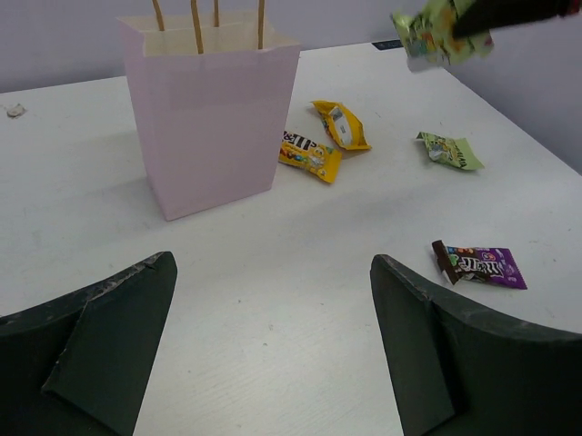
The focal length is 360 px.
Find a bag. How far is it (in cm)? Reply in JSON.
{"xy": [211, 82], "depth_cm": 32.3}
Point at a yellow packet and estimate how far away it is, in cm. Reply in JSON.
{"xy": [344, 127], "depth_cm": 57.0}
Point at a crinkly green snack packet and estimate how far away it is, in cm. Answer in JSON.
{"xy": [446, 150], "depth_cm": 59.8}
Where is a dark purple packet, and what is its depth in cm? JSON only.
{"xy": [476, 263], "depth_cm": 45.8}
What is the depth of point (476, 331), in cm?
6.9
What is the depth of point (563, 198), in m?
0.596
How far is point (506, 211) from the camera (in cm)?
55.6
